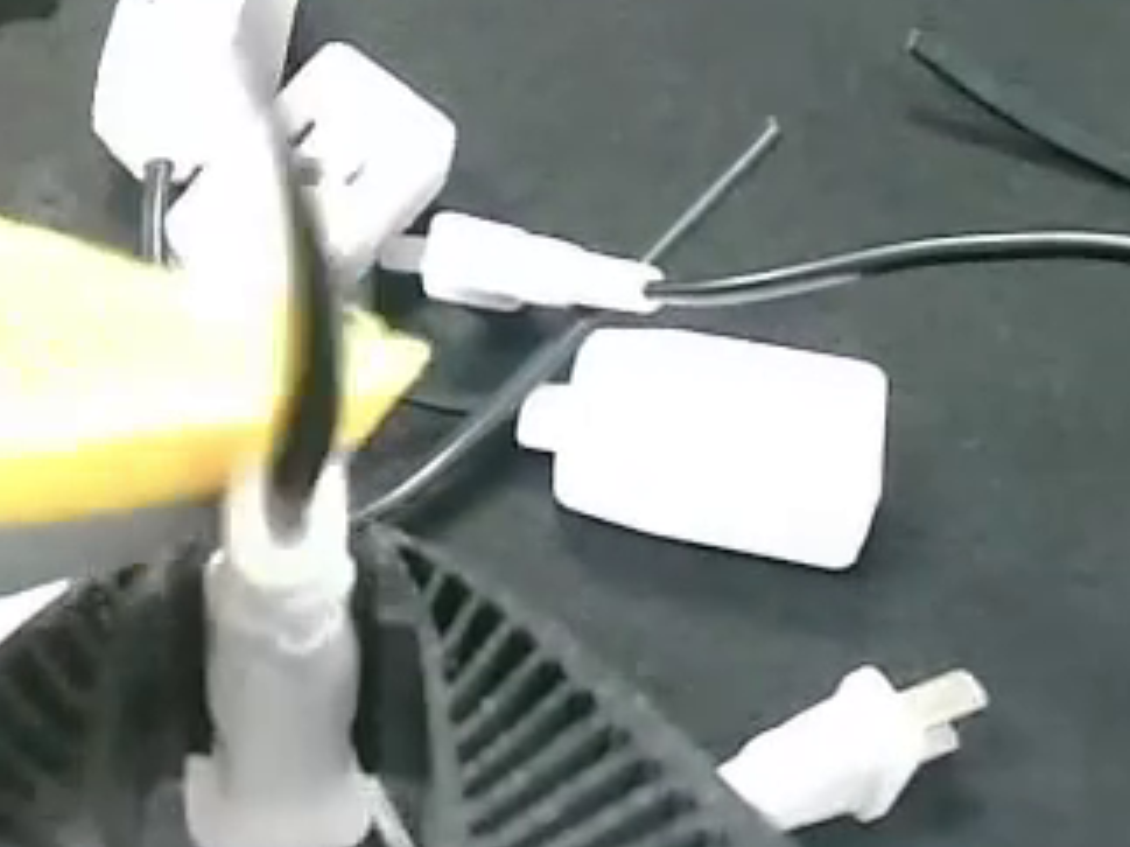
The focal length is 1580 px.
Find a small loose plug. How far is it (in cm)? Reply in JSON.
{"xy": [851, 747], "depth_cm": 21.7}
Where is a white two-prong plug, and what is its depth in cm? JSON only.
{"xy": [278, 698], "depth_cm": 11.7}
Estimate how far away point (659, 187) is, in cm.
29.8
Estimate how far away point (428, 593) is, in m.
0.121
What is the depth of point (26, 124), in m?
0.306
